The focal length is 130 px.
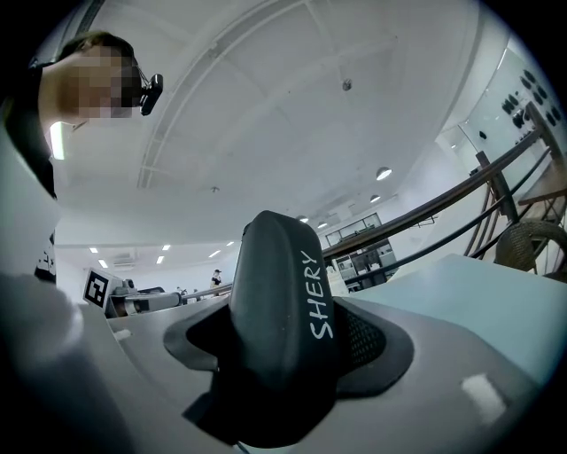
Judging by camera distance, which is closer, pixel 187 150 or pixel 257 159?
pixel 187 150

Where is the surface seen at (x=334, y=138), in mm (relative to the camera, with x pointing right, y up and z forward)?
(1456, 2553, 3176)

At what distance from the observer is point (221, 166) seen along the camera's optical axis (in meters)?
2.86

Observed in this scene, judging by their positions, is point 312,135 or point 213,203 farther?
point 213,203

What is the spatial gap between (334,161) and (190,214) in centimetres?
482.4

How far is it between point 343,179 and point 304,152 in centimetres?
257.0

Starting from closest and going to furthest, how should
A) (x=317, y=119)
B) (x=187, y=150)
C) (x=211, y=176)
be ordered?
(x=187, y=150) → (x=317, y=119) → (x=211, y=176)

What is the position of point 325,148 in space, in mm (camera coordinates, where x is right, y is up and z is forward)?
(1266, 2388, 3459)

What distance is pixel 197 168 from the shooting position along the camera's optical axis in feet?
8.45

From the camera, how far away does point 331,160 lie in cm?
399.5

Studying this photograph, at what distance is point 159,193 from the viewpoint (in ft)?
8.40

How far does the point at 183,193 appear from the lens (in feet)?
9.93

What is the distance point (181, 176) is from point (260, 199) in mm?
2681

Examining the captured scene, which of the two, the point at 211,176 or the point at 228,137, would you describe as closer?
the point at 228,137

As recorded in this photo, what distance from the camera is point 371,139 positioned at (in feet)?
10.74

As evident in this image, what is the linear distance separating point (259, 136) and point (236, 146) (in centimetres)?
53.3

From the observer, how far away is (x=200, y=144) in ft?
6.99

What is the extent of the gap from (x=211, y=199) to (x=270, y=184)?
1902 mm

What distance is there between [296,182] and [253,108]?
2.91 metres

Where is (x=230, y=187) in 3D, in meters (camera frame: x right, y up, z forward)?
(-1.471, 1.233, 3.619)

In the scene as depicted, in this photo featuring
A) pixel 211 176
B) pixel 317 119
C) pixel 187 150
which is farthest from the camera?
pixel 211 176

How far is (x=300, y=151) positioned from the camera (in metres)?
3.35

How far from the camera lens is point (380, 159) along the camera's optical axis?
409.1 centimetres
